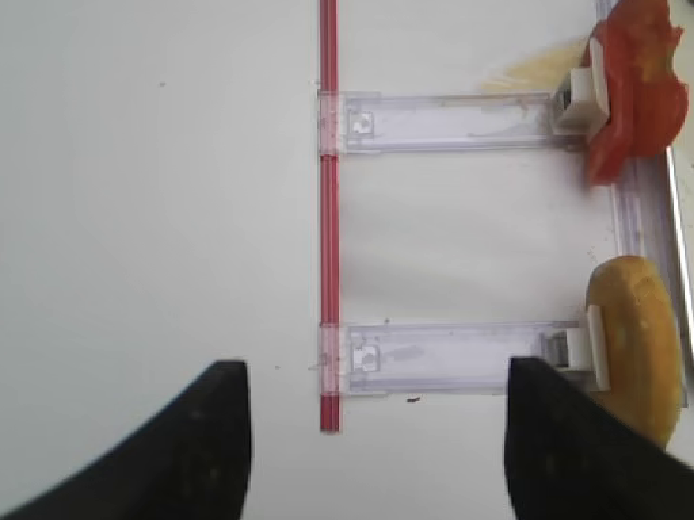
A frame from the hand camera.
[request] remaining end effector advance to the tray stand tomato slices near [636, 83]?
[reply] About 0.247m, forward only.
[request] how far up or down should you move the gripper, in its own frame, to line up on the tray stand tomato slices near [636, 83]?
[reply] Shift 0.026m up.
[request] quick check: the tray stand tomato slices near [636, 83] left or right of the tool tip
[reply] I'm going with right.
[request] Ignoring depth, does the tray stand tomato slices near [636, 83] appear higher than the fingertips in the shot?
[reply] Yes.
